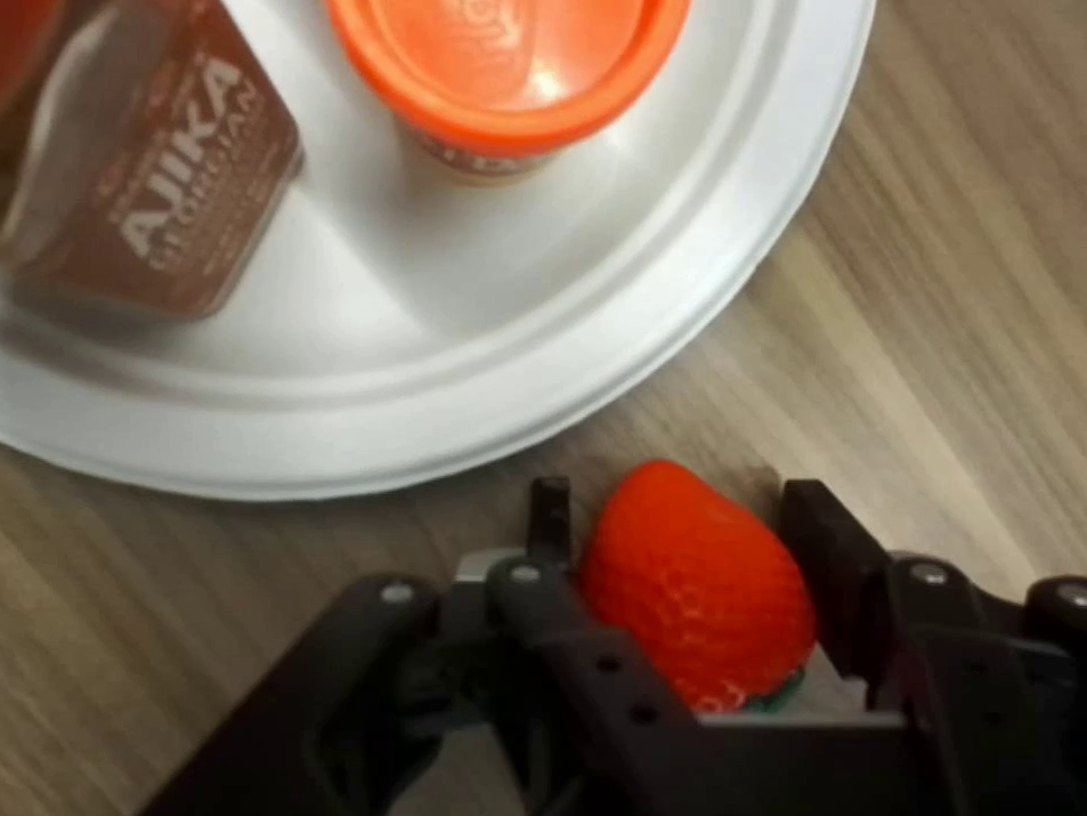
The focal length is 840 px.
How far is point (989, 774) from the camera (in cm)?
7.8
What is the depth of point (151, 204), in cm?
10.7
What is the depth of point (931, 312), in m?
0.176
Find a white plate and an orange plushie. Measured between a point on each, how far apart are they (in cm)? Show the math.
White plate: pixel (341, 457), depth ≈ 14.9 cm
Orange plushie: pixel (695, 583), depth ≈ 13.6 cm
Offset across the image ≈ 6.4 cm
Depth offset = 14.9 − 13.6 = 1.3 cm
Total distance = √(offset across the image² + depth offset²) = √(6.4² + 1.3²) = 6.5 cm
